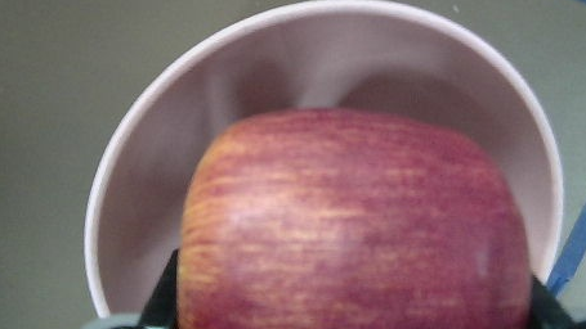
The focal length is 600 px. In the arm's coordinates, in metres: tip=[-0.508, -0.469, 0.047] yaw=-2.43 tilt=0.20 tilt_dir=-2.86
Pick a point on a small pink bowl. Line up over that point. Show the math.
Small pink bowl: at (260, 71)
Spot straight below the gripper: (339, 277)
Gap right in the picture ≈ -0.017 m
Gap up in the picture ≈ 0.052 m
Picture right, in the arm's axes = (cos(yaw), sin(yaw)) = (cos(-2.43), sin(-2.43)) = (-0.757, -0.653)
Picture up, in the arm's axes = (-sin(yaw), cos(yaw)) = (0.653, -0.757)
Move = gap right × picture right + gap up × picture up = -0.017 × (-0.757, -0.653) + 0.052 × (0.653, -0.757) = (0.047, -0.028) m
Target = tip + move = (-0.508, -0.469) + (0.047, -0.028) = (-0.461, -0.497) m
Length of the move = √(0.047² + (-0.028)²) = 0.055 m
Already lined up (within 0.02 m)? 0.055 ≥ 0.02, so no
